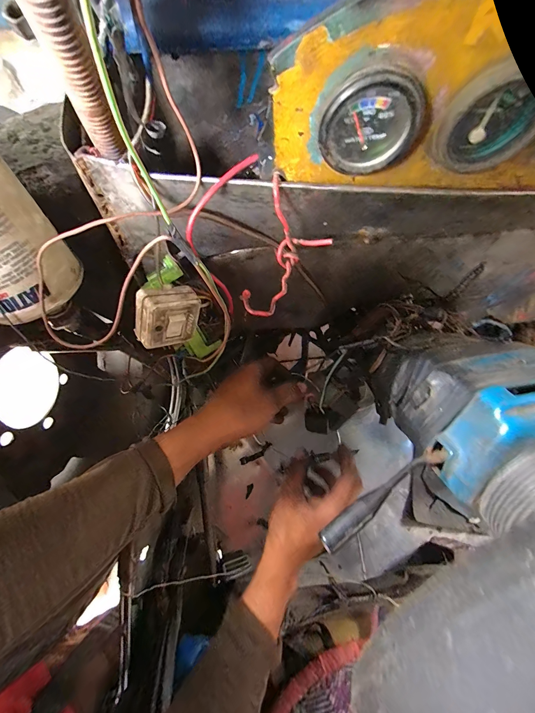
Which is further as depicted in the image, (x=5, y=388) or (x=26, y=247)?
(x=5, y=388)

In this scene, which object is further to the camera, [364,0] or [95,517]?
[95,517]

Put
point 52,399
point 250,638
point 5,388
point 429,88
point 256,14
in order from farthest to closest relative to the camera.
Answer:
point 52,399 > point 5,388 > point 250,638 > point 256,14 > point 429,88

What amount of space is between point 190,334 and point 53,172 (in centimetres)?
16.8

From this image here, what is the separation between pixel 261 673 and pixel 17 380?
1.687 feet

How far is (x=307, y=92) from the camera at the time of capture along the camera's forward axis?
16.4 centimetres

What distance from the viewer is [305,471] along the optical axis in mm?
368

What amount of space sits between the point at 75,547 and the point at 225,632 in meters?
0.184

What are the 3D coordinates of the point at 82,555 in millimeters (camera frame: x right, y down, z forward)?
(-140, 151, 229)

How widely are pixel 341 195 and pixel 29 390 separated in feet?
1.855

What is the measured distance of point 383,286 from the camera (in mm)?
393

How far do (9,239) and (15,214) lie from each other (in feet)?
0.056

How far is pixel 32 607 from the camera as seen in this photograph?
0.210 metres

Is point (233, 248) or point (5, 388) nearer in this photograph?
point (233, 248)

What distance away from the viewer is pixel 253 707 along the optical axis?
27.0 centimetres

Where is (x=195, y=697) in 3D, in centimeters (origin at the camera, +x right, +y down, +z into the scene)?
(-6.5, 30.7, 27.1)

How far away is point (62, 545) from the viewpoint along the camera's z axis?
0.224 meters

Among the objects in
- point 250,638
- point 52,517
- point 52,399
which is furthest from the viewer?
point 52,399

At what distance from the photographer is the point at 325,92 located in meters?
0.163

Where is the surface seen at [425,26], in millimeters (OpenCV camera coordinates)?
(74, -154, 140)

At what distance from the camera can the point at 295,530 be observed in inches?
12.89

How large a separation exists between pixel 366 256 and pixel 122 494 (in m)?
0.333

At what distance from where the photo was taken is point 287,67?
0.502 feet
